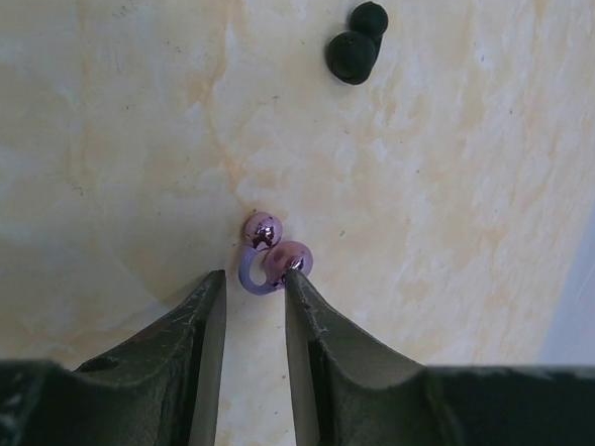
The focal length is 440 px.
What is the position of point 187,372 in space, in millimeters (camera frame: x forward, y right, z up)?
(75, -19, -26)

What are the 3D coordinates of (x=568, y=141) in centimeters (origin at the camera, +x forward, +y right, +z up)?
(34.7, 20.7, 6.2)

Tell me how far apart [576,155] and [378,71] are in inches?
10.94

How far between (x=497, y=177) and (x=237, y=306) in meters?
0.197

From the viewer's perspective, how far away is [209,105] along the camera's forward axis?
127 mm

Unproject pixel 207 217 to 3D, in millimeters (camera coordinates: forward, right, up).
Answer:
(140, -29, 2)

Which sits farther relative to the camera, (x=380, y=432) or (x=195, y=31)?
(x=195, y=31)

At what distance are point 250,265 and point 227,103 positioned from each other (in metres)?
0.059

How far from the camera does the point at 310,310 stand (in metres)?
0.105

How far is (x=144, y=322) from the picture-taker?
13.6 cm

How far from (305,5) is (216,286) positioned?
92 mm

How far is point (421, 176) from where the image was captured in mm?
219

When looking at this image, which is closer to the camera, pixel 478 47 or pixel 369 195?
pixel 369 195

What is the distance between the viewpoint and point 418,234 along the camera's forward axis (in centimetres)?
23.6

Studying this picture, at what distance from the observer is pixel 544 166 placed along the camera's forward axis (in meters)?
0.329

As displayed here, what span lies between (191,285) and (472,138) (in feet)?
0.573

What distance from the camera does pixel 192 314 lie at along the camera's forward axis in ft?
0.326

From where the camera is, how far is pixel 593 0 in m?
0.291

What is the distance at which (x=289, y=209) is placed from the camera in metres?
0.164

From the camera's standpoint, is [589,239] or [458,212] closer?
[458,212]

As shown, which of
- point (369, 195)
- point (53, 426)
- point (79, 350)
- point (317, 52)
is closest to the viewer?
point (53, 426)

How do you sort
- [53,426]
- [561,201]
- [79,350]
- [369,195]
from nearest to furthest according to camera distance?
[53,426] < [79,350] < [369,195] < [561,201]

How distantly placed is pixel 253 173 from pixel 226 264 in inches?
1.31
